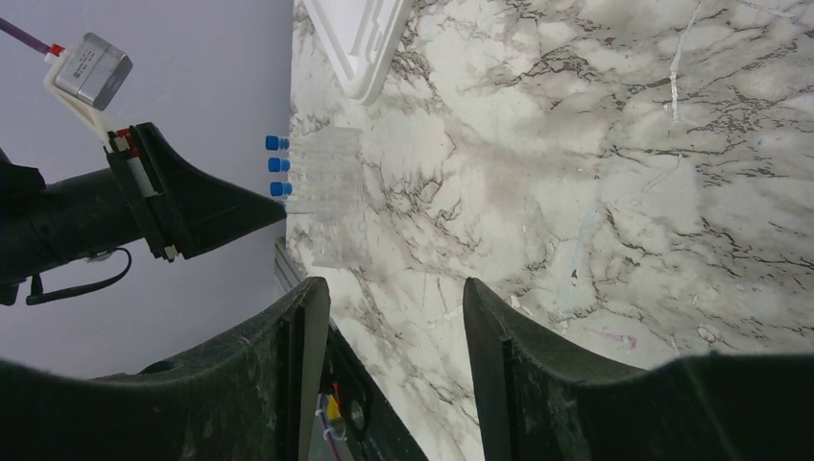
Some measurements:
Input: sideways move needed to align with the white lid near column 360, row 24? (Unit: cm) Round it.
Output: left by 4 centimeters
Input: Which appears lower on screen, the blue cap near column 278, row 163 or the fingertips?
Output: the fingertips
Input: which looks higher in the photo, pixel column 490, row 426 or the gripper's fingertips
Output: the gripper's fingertips
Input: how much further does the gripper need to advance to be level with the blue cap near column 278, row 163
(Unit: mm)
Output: 201 millimeters
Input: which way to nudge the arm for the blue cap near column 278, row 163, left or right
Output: left
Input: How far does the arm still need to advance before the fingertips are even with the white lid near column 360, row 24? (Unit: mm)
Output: 283 millimeters
